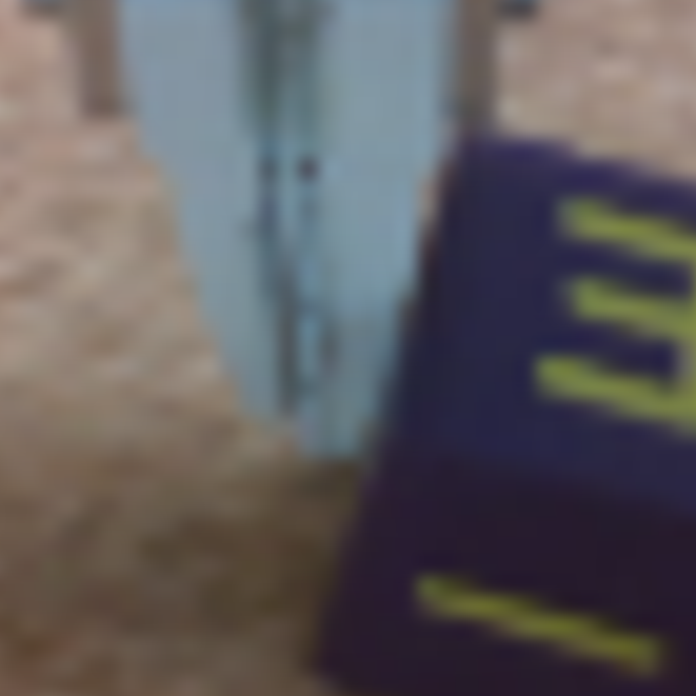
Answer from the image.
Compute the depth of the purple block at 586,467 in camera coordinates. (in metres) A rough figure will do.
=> 0.15 m or so.
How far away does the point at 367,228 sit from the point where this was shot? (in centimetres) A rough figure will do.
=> Depth: 17 cm.
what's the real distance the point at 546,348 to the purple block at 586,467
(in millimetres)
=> 11 mm
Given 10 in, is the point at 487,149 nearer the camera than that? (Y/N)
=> Y
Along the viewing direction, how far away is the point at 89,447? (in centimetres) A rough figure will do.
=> About 20 cm from the camera.
